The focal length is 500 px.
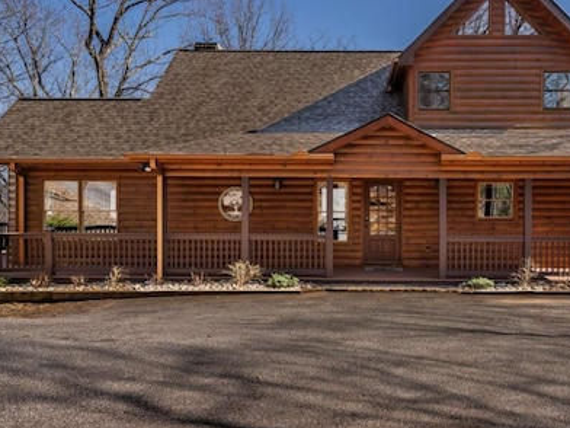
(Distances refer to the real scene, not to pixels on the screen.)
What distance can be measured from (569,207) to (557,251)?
5.49 ft

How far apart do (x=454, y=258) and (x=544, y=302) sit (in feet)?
10.3

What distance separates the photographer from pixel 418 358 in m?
6.45

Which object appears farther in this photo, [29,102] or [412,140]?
[29,102]

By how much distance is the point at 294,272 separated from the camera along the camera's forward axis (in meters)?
13.5

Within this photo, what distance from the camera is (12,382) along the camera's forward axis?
19.2 ft

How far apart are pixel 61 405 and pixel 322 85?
14195 mm

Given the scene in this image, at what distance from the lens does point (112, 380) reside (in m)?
5.91

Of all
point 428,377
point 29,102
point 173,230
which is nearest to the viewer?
point 428,377

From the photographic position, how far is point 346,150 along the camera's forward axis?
1248 centimetres

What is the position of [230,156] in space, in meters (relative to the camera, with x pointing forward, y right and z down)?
(12.62, -1.32, -1.44)

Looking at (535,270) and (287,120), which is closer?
(535,270)

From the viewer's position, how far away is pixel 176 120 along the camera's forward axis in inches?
643

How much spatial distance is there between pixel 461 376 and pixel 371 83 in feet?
43.5

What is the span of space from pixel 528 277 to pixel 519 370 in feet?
21.9

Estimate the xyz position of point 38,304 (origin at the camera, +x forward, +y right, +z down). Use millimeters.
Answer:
(12180, -5571, 2071)

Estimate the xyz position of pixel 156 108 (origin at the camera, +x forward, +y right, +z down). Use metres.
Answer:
(17.10, -4.21, -3.52)

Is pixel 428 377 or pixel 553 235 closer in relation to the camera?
pixel 428 377

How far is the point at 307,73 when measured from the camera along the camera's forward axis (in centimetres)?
1818

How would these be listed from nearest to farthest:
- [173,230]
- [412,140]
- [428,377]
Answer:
[428,377]
[412,140]
[173,230]

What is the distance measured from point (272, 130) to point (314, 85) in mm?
3425

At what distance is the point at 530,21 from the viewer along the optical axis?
1411 cm

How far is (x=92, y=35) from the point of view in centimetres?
2990
